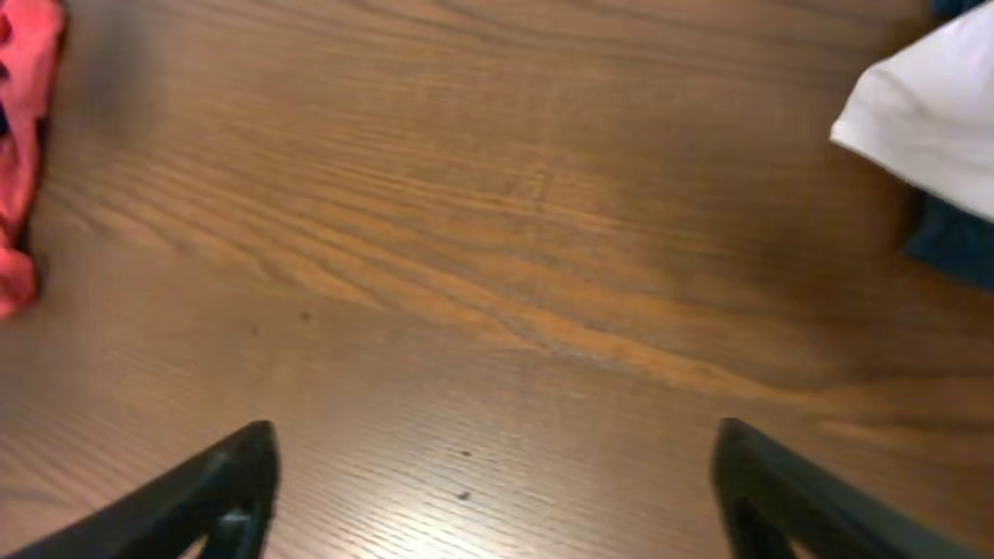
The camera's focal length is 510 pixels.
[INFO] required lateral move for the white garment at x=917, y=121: right
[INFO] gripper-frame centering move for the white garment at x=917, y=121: 20 centimetres to the right and 4 centimetres up
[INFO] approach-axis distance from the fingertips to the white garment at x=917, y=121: 17 centimetres
